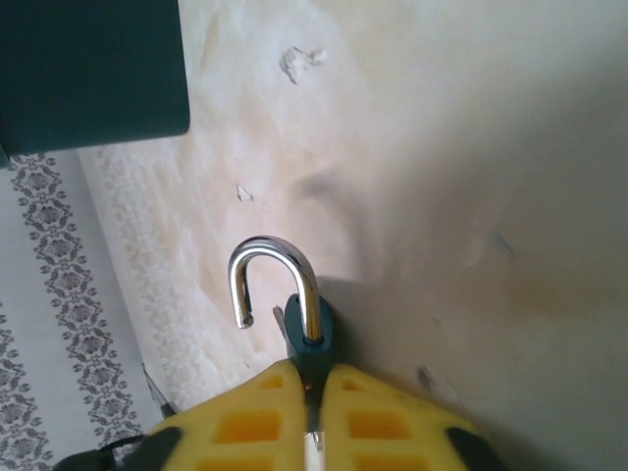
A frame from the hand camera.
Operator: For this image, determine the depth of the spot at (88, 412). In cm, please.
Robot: 66.1 centimetres
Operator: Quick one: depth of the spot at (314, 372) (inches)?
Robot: 3.4 inches
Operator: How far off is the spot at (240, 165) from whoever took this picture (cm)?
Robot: 12.1 centimetres
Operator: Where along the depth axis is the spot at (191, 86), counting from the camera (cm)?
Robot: 13.7 centimetres
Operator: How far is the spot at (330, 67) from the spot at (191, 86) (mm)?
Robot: 81 millimetres
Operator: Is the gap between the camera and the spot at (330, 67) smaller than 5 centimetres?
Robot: nope
